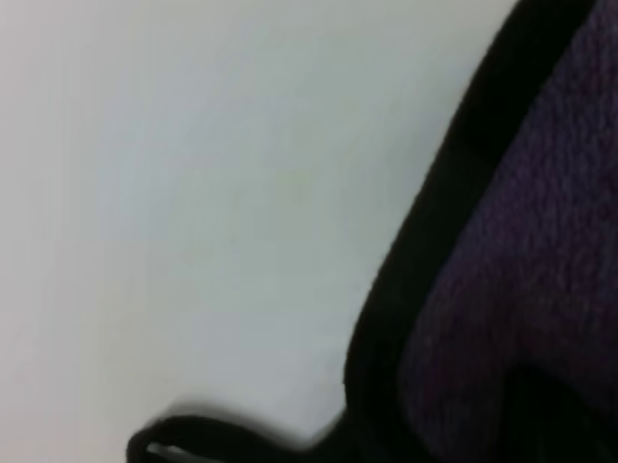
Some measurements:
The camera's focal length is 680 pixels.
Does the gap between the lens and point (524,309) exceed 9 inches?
no
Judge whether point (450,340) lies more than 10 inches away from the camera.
no
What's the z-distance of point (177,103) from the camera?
6.1 inches
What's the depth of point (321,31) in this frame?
5.7 inches
